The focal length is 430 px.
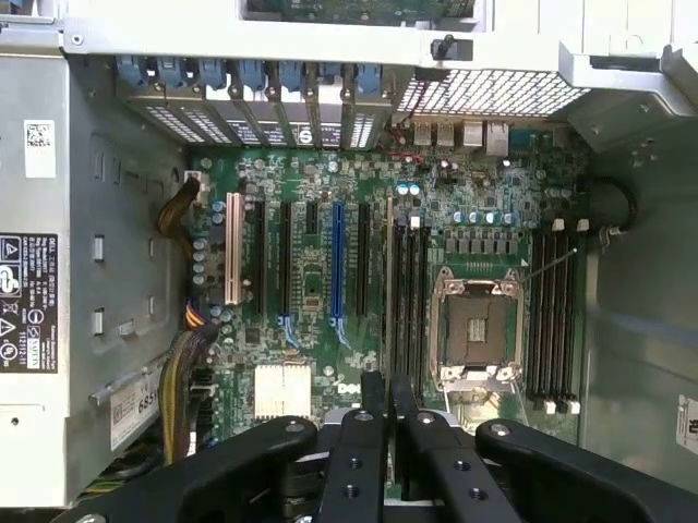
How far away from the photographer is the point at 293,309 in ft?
1.137

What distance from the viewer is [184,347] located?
26.9 centimetres

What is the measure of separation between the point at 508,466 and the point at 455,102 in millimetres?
243

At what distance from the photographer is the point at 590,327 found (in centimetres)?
35.3

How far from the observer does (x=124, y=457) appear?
11.69 inches

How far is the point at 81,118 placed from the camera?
0.664 ft

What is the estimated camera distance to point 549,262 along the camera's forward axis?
350 millimetres

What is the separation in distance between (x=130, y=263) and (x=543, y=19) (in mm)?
384

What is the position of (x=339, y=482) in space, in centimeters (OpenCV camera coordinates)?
(-0.2, 4.0, 8.0)

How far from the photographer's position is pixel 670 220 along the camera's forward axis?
0.902 feet

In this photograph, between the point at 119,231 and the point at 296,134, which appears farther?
the point at 296,134

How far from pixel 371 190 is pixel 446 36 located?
162 mm

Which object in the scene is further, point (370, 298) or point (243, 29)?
point (370, 298)

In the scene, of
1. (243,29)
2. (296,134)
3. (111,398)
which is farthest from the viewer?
(296,134)

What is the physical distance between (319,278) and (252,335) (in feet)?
0.231

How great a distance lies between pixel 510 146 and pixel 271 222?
20.2cm

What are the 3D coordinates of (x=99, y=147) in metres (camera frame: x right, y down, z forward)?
(-0.128, -0.061, 0.219)

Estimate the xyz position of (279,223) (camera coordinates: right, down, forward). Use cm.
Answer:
(-5.5, -3.4, 34.4)

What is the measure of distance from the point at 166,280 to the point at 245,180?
9.9 cm

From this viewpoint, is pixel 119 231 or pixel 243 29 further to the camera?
pixel 119 231

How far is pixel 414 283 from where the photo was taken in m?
0.349

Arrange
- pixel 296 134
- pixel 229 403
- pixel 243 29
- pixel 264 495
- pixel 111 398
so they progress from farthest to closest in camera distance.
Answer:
pixel 229 403, pixel 296 134, pixel 111 398, pixel 243 29, pixel 264 495

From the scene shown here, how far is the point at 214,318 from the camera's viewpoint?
0.339 metres
